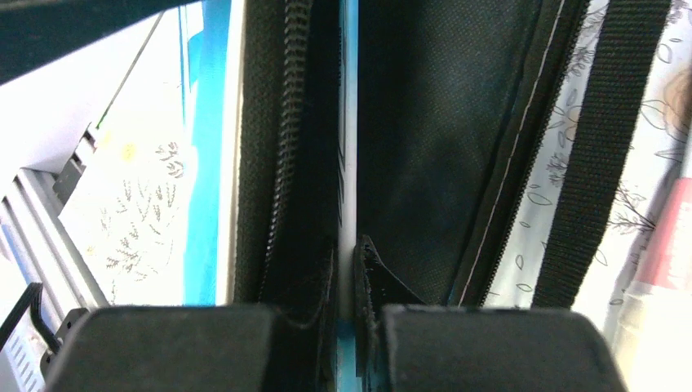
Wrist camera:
depth of the point at (170, 130) relative to the point at (654, 356), how much more
In cm, please. Say it as you would aloud.
Answer: Seventeen centimetres
Is the point at (242, 60) or the point at (72, 224) the nearer one?
Answer: The point at (242, 60)
Is the point at (379, 124) or is the point at (636, 311) the farther one from the camera?
Answer: The point at (379, 124)
How far does the point at (413, 33) lie from the point of view of this shot? In cm, please. Say it as you would aloud.
Answer: Nineteen centimetres
